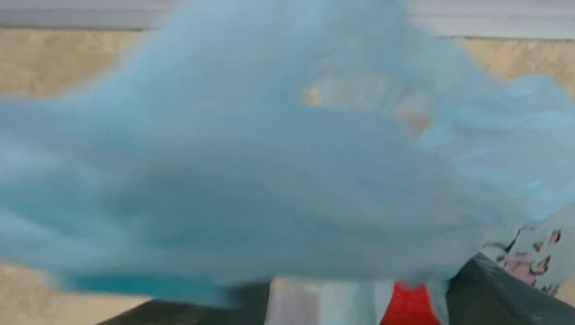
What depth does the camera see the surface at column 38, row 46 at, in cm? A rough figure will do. ~58 centimetres
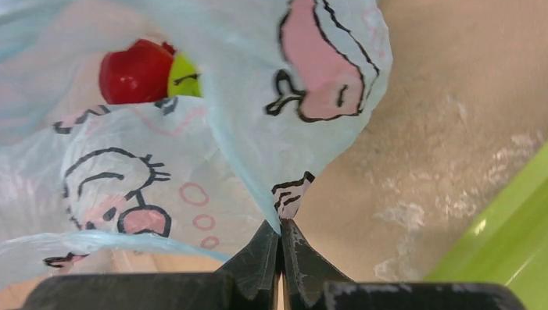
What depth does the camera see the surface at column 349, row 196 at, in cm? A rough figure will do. ~24 centimetres
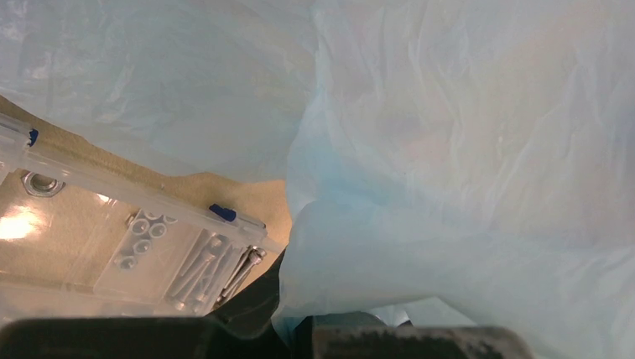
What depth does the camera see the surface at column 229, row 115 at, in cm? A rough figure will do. ~19 centimetres
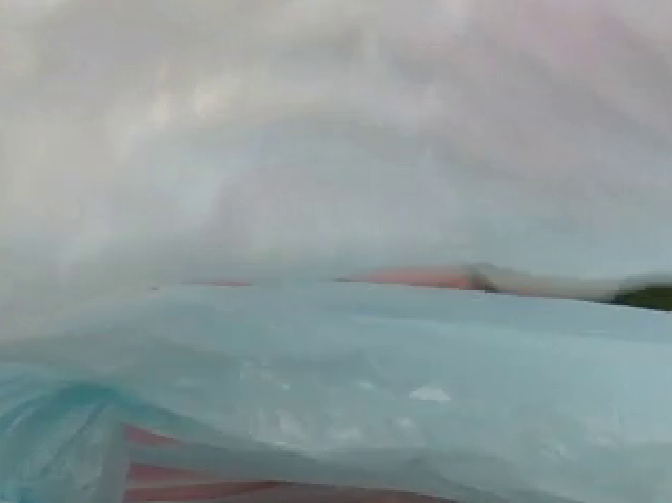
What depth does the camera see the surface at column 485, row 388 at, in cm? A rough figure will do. ~11 centimetres
